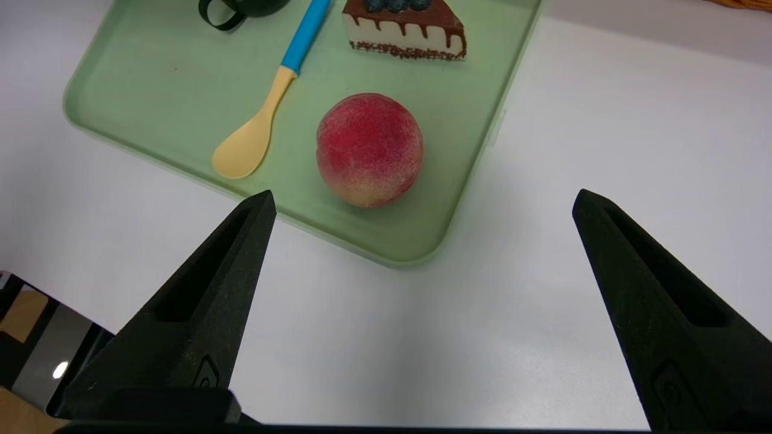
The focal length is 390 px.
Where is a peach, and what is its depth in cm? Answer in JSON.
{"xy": [368, 133], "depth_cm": 23.3}
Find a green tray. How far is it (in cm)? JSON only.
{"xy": [170, 83], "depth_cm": 35.6}
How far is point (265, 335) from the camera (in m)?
0.295
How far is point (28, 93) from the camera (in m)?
0.388
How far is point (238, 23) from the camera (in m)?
0.353
